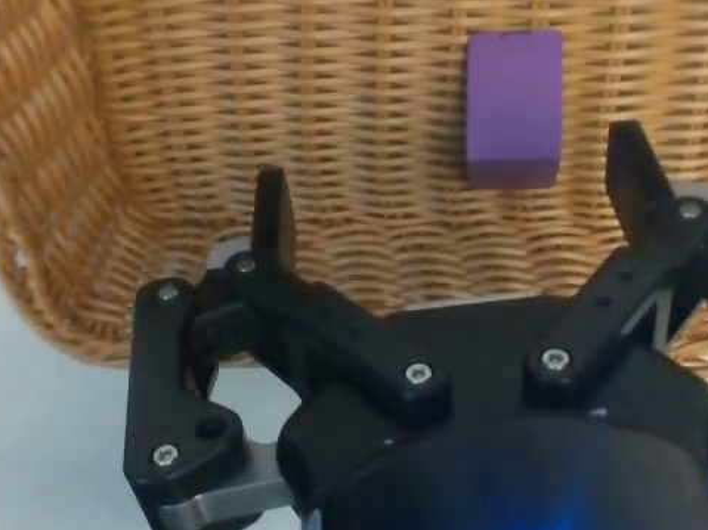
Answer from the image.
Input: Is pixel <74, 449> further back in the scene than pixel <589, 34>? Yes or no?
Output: Yes.
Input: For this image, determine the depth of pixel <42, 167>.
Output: 30 cm.
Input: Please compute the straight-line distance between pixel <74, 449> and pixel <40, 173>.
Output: 19 cm.
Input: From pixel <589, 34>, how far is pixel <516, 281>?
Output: 9 cm.
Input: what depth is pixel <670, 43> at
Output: 30 cm.
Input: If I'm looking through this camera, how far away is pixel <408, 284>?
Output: 33 cm.
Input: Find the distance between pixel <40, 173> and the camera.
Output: 30 cm.
